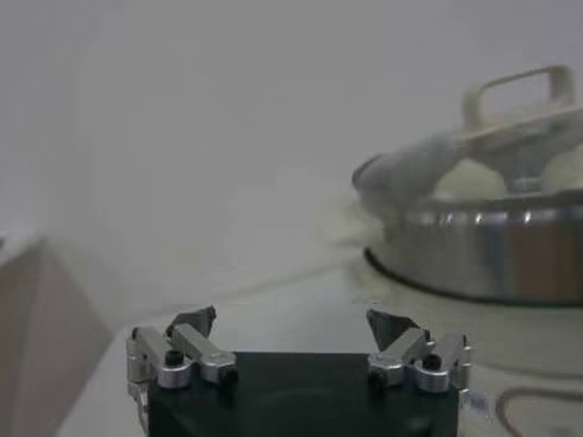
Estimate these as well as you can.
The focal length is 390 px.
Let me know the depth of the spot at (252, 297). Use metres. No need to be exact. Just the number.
0.67
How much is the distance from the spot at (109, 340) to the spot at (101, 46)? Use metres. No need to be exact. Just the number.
0.51
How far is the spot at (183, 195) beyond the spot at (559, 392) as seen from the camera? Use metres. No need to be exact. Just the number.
0.39
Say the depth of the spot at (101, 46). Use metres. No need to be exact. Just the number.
0.58
